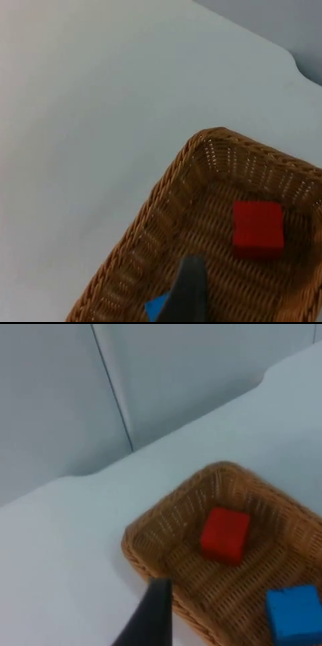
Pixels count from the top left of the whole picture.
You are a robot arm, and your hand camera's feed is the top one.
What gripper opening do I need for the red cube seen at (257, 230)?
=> 1.9 in
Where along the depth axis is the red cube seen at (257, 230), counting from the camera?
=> 16.1 in
